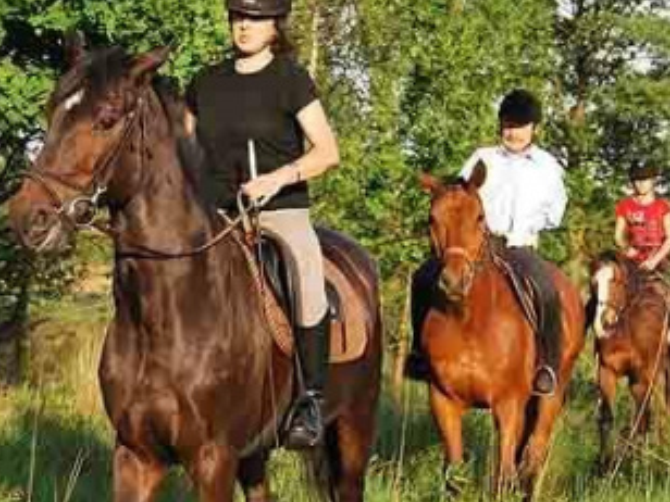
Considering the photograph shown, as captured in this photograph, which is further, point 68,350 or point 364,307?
point 68,350

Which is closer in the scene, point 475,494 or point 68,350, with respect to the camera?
point 475,494

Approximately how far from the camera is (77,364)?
44.8 feet

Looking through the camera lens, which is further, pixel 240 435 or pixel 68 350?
pixel 68 350

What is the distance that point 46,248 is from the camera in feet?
12.4

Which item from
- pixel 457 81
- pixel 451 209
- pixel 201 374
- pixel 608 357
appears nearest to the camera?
pixel 201 374

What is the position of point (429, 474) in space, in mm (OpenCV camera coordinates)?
(687, 1637, 8152)

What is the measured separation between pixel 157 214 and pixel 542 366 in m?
4.48

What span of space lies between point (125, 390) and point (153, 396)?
14 cm

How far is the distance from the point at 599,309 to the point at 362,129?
7094 mm

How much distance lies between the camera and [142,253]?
447 centimetres

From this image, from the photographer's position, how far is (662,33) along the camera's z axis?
134 feet

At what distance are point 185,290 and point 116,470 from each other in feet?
2.70

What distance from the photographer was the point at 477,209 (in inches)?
298

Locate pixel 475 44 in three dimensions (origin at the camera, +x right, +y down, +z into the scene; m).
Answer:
(2.06, -3.07, 17.08)

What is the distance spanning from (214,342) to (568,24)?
3991 cm

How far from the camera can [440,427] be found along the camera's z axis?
26.1 ft

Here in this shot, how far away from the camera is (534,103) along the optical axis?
8846mm

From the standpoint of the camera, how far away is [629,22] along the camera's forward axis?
40.8m

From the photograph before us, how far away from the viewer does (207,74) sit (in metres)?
5.45

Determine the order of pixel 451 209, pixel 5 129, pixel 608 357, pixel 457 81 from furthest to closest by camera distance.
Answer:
pixel 457 81 → pixel 608 357 → pixel 5 129 → pixel 451 209

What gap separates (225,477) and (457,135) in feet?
41.9

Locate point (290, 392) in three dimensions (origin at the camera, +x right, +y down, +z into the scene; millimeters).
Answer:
(-216, 686, 5367)
